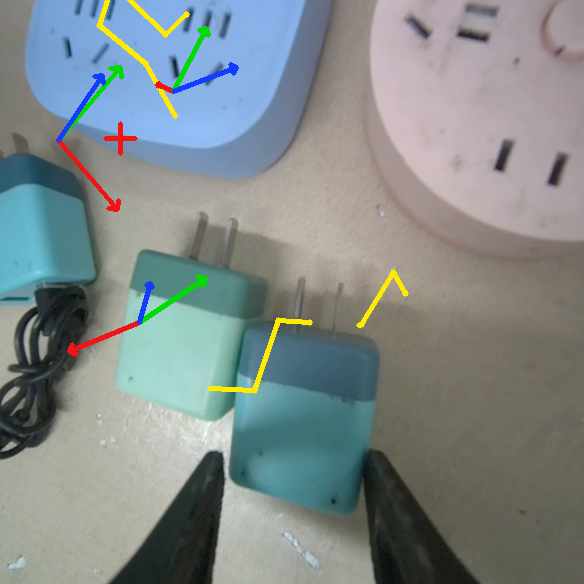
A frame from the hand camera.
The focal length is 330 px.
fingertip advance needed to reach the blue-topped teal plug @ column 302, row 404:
0.8 cm
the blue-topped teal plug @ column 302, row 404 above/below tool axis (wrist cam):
1.8 cm up
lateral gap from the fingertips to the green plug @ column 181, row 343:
3.4 cm left
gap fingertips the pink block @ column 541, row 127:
10.8 cm
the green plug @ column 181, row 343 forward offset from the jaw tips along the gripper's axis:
2.3 cm
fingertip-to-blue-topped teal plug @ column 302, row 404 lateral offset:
0.4 cm right
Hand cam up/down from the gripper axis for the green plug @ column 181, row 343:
Up
